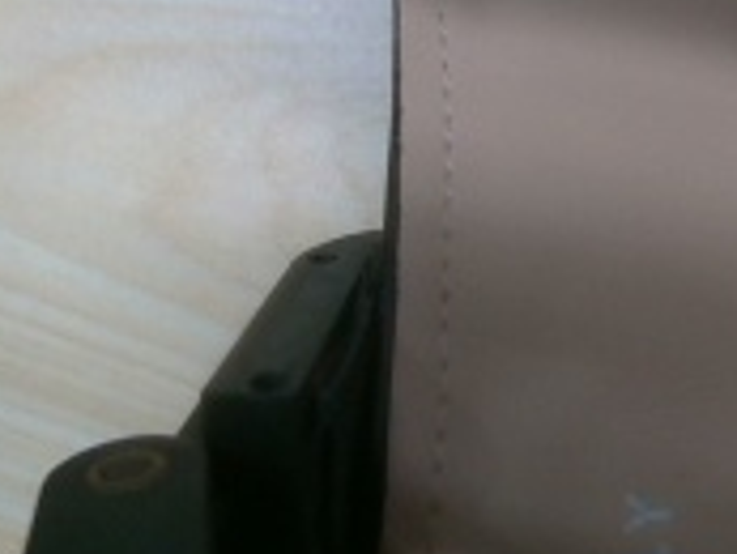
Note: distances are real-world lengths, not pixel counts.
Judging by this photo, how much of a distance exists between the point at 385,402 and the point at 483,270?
14 mm

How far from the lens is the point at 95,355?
0.502ft

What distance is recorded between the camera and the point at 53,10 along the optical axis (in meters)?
0.16

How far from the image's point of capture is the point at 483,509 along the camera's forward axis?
7.9cm

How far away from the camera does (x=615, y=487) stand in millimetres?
76

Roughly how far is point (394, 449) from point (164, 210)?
0.08 meters

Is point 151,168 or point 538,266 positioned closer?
point 538,266

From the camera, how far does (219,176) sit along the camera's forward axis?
5.73 inches

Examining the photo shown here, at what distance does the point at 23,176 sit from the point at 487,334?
10.4 centimetres

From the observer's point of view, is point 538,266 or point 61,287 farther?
point 61,287

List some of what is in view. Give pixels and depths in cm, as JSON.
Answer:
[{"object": "tan leather insole", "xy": [653, 151], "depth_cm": 7.8}]

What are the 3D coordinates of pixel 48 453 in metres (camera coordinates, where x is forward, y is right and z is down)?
(0.156, -0.049, 0.027)

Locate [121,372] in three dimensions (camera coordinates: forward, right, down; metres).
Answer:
(0.151, -0.037, 0.014)

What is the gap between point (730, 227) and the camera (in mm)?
76

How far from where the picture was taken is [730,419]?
0.07m

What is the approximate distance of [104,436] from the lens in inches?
5.99

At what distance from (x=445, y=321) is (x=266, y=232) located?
6.5 centimetres

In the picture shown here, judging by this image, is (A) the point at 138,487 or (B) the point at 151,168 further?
(B) the point at 151,168
